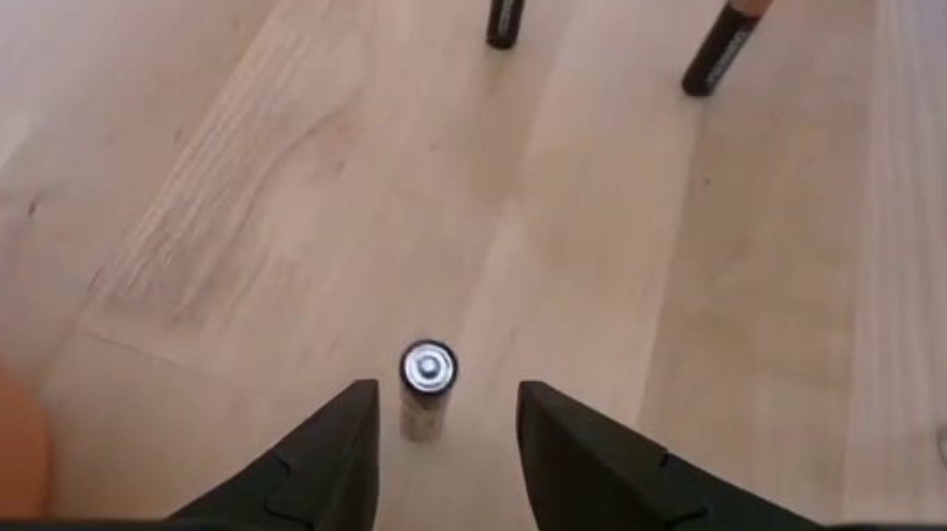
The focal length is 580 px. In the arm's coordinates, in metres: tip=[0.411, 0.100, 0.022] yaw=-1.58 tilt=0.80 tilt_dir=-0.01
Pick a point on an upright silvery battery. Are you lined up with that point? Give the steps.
Upright silvery battery: pixel (427, 391)
Spot straight below the gripper: (457, 410)
Gap right in the picture ≈ -0.007 m
Gap up in the picture ≈ 0.000 m
Picture right, in the arm's axes = (cos(yaw), sin(yaw)) = (cos(-1.58), sin(-1.58)) = (-0.009, -1.000)
Picture up, in the arm's axes = (-sin(yaw), cos(yaw)) = (1.000, -0.009)
Move = gap right · picture right + gap up · picture up = -0.007 · (-0.009, -1.000) + 0.000 · (1.000, -0.009) = (0.000, 0.007) m
Goal = tip + move = (0.411, 0.100) + (0.000, 0.007) = (0.411, 0.107) m
Length of the move = √(0.000² + 0.007²) = 0.007 m
Lined up (within 0.02 m)? 0.007 < 0.02, so yes
